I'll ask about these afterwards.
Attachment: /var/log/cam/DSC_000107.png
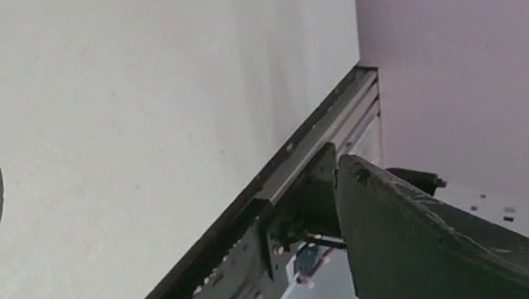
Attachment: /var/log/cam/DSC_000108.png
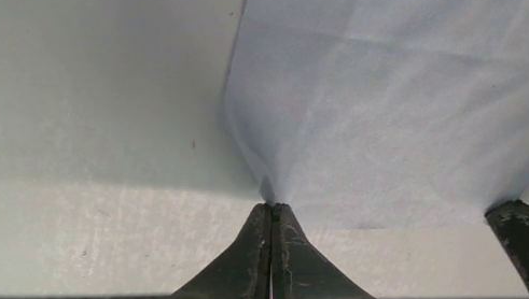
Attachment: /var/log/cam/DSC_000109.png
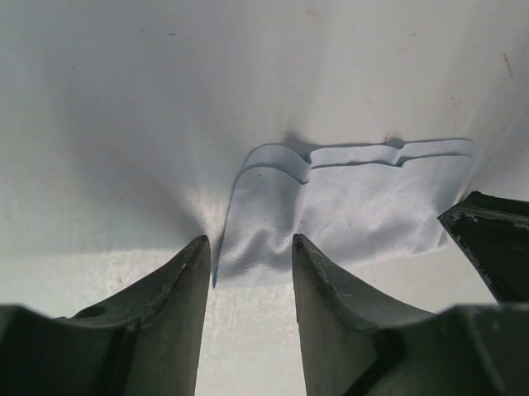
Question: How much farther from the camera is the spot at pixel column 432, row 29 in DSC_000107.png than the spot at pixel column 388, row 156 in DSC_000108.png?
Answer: 67.3cm

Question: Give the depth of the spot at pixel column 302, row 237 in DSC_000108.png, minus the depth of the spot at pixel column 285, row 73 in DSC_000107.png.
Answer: -51.7cm

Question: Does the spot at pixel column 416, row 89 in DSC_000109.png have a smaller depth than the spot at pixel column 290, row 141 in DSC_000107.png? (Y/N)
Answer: Y

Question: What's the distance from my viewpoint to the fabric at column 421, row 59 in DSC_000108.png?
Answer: 14.4cm

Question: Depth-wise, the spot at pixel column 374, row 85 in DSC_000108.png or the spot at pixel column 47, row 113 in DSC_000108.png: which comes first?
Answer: the spot at pixel column 47, row 113 in DSC_000108.png

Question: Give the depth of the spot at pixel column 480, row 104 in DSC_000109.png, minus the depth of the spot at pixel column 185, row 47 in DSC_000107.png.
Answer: -28.0cm

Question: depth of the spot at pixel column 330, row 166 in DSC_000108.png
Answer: 15.9cm

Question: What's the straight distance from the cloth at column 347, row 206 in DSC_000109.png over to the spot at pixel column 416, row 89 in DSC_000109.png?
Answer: 6.0cm

